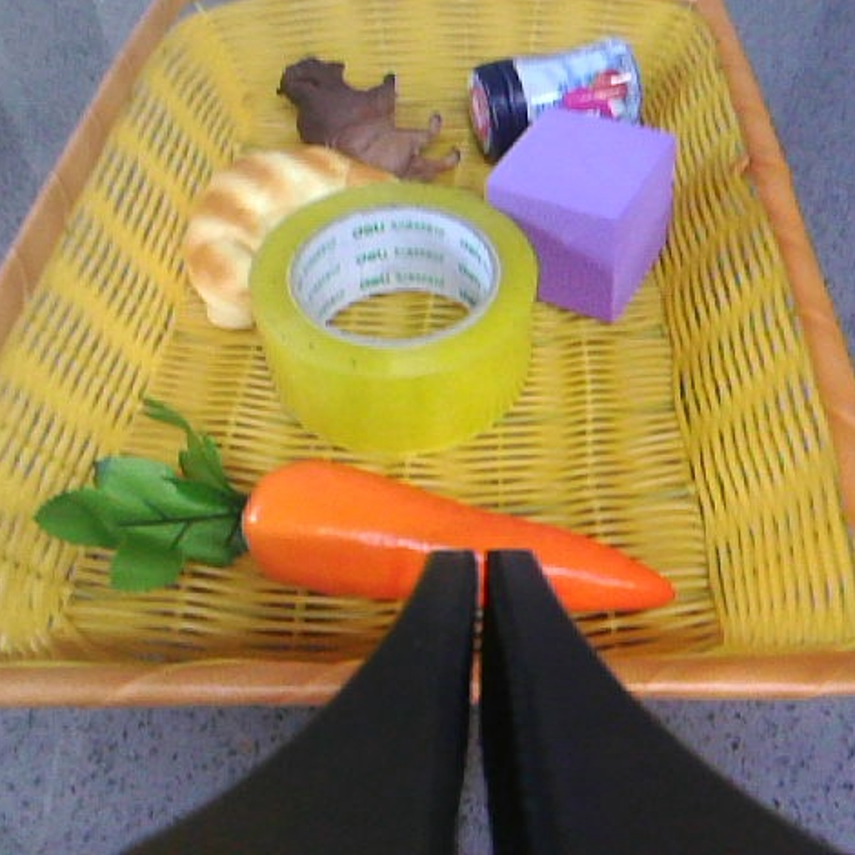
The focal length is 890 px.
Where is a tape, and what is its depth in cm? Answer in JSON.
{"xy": [384, 395], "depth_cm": 31.2}
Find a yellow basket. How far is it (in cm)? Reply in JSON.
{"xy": [692, 432], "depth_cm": 33.9}
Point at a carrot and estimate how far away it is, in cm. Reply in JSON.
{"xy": [331, 528], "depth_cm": 27.8}
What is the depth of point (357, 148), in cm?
42.4
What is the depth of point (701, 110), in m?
0.421
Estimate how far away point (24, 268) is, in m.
0.310
